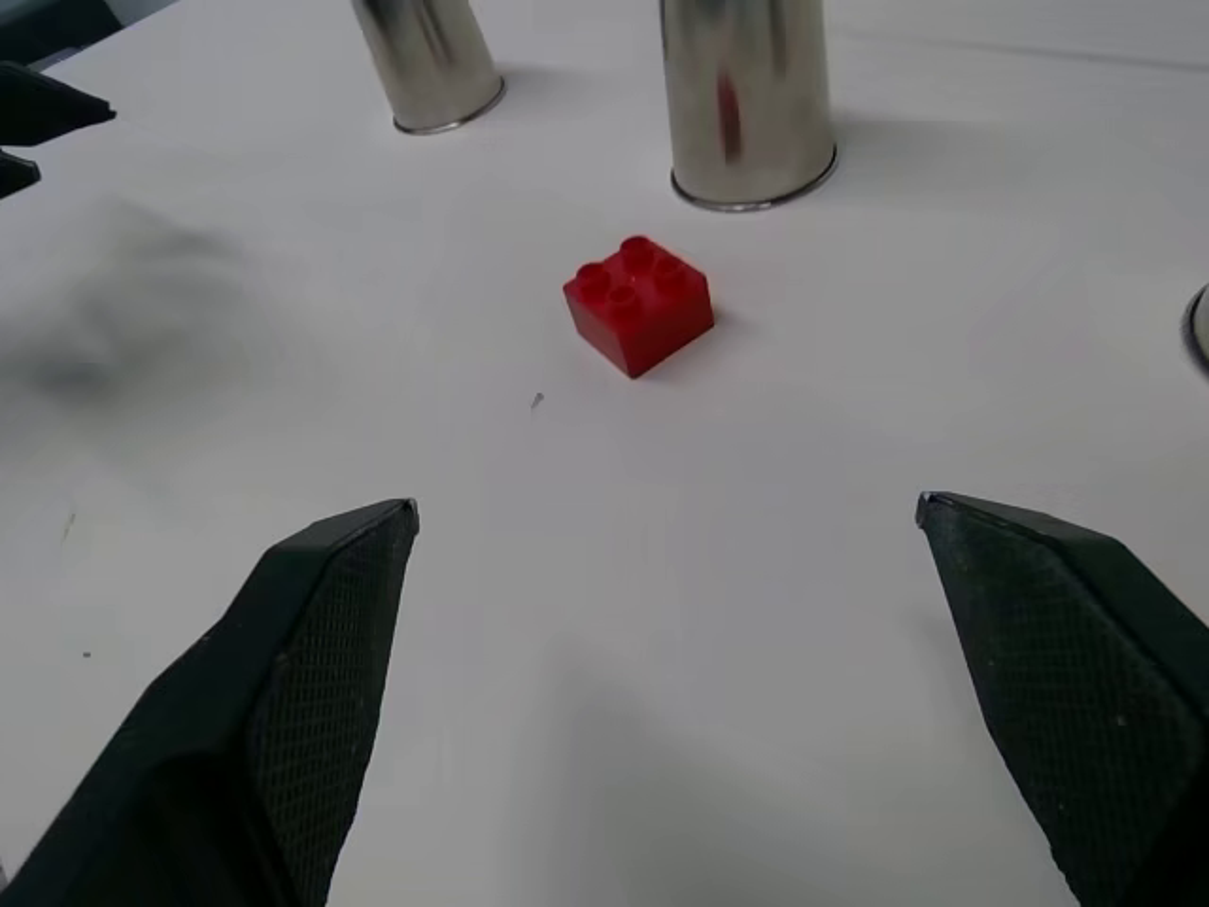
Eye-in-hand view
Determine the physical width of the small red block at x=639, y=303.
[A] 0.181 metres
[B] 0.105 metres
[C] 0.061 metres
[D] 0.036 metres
[D]
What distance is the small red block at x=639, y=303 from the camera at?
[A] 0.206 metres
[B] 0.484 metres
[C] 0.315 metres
[A]
